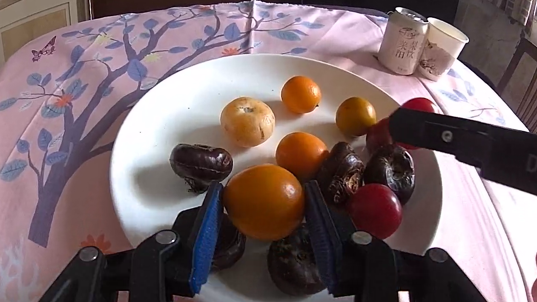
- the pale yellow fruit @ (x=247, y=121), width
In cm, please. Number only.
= 3.9
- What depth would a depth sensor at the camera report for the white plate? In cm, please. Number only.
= 21.7
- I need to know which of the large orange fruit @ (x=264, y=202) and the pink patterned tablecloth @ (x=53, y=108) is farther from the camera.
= pink patterned tablecloth
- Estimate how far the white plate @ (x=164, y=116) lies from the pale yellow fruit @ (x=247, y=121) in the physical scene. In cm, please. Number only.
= 7.7
